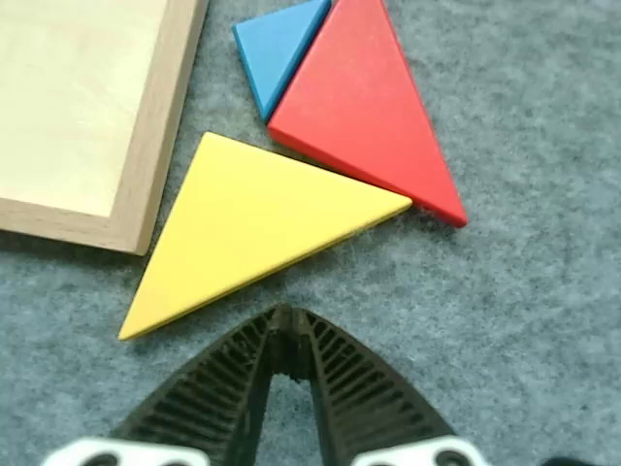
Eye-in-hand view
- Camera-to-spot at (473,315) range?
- ~13.7 cm.
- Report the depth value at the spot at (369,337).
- ~13.6 cm.
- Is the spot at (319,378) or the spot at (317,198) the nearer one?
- The spot at (319,378).
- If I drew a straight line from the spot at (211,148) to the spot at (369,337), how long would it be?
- ~7.6 cm.
